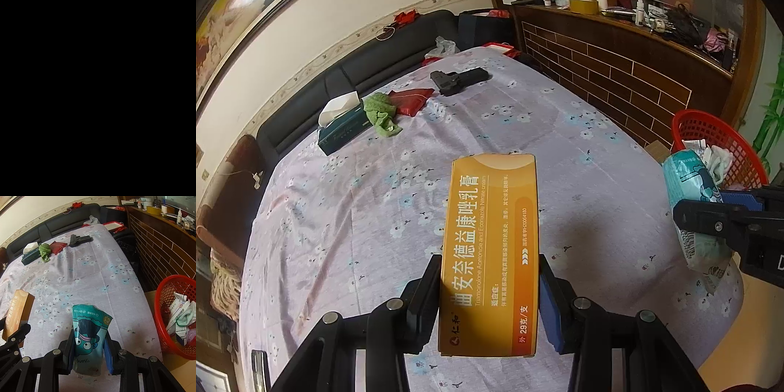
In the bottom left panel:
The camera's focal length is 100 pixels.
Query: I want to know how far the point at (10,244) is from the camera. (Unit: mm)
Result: Roughly 1219 mm from the viewpoint.
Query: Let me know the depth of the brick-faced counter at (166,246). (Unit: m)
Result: It's 0.493 m away.
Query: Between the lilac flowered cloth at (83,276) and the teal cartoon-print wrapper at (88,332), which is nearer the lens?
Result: The teal cartoon-print wrapper is closer.
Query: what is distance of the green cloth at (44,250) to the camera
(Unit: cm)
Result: Close to 45.0 cm.
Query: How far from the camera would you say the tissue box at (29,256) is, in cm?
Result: The camera is 47.1 cm from the tissue box at (29,256).
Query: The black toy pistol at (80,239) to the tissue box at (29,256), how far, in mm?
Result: Around 305 mm, point to point.
